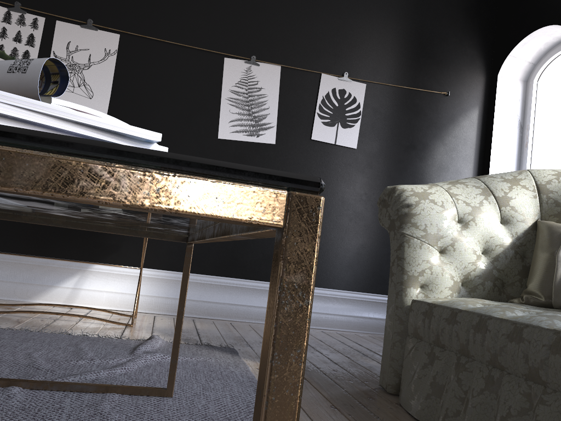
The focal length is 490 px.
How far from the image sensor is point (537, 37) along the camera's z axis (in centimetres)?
405

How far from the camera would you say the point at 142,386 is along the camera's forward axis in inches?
68.2

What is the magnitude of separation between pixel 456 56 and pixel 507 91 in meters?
0.56

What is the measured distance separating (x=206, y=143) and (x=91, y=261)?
1237 mm

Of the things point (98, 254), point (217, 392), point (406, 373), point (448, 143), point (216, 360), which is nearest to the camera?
point (217, 392)

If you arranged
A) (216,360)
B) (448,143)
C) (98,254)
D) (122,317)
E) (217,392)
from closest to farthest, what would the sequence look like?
1. (217,392)
2. (216,360)
3. (122,317)
4. (98,254)
5. (448,143)

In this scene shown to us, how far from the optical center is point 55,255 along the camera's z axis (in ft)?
11.6

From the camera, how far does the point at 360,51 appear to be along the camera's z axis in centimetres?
416

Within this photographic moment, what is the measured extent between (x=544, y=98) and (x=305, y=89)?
6.87 feet

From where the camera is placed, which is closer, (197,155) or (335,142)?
(197,155)

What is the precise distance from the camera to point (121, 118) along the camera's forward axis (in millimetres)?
3683

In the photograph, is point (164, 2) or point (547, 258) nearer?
point (547, 258)

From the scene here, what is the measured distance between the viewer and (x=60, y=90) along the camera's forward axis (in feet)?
1.87

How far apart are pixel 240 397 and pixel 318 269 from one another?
7.50 feet

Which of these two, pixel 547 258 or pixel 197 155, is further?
pixel 197 155

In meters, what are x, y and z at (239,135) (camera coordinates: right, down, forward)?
(-0.33, -0.68, 3.88)

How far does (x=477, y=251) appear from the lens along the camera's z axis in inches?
86.1

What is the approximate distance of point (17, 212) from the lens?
1433mm

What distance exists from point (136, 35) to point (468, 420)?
3.47 meters

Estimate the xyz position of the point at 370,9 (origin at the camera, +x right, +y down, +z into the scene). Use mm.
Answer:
(780, -1822, 4204)

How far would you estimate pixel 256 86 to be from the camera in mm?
3936

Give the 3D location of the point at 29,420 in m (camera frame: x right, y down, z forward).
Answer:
(-0.67, 0.53, 1.30)

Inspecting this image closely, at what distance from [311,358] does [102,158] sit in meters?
2.52
